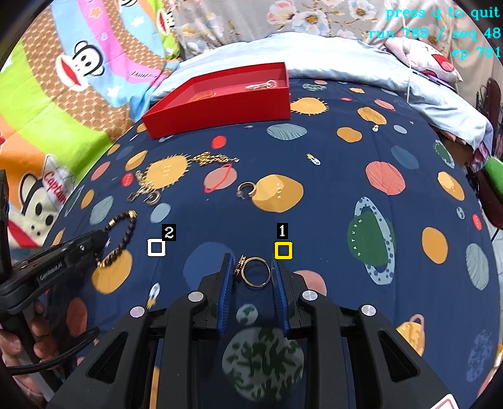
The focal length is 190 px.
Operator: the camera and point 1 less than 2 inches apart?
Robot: no
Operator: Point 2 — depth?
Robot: ~6.3 inches
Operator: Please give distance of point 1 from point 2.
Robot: ~4.4 inches
